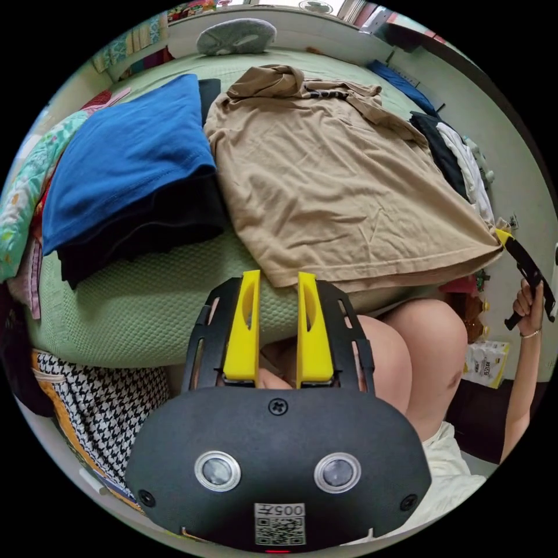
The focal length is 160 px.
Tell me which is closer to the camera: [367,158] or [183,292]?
[183,292]

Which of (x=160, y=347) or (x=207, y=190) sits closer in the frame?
(x=207, y=190)

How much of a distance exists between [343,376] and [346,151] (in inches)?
12.05

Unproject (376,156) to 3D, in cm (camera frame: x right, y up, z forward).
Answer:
(17.6, 23.3, 21.4)

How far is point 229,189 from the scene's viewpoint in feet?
0.524

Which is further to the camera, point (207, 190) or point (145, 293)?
point (145, 293)

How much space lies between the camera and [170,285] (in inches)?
6.59

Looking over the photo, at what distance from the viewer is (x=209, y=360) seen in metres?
0.065

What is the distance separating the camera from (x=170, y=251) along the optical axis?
0.552 ft

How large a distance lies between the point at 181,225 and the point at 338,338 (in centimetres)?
14.9

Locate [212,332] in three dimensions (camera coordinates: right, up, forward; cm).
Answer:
(-3.5, -2.5, 7.7)

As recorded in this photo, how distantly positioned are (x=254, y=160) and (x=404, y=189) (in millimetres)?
259

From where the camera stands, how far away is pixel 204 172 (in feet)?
0.367

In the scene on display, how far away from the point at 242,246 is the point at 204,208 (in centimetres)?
6.4

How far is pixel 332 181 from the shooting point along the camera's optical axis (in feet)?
0.641

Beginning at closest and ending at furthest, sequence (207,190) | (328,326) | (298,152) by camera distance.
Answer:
(328,326), (207,190), (298,152)

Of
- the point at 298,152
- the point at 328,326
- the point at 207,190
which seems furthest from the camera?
the point at 298,152

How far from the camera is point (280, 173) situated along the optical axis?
0.185 m

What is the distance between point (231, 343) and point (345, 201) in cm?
21.6

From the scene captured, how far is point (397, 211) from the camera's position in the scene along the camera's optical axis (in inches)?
8.12

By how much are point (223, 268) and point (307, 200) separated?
132 mm

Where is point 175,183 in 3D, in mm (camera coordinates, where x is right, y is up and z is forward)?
(-93, 87, 108)

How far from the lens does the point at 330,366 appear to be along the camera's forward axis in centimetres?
6.6
